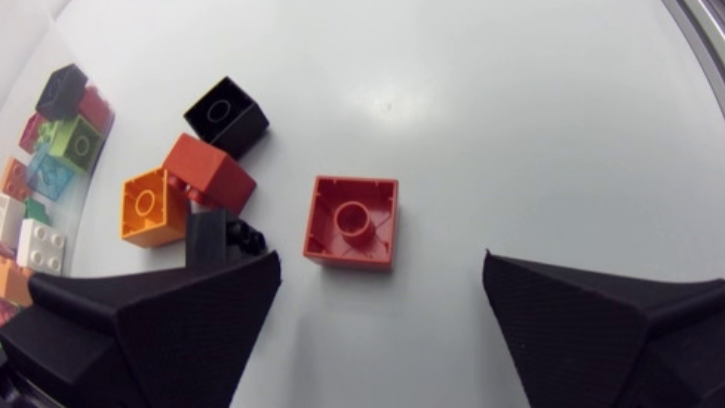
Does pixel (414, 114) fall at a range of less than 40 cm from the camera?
Yep
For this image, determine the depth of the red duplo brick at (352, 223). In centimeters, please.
Estimated at 13.3 cm.
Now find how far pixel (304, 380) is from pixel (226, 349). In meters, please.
They're about 0.063 m apart.
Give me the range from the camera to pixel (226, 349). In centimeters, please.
About 7.3 cm.
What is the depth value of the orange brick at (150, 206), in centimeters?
It's about 14.4 cm away.
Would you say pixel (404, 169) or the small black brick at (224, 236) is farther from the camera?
Pixel (404, 169) is further.
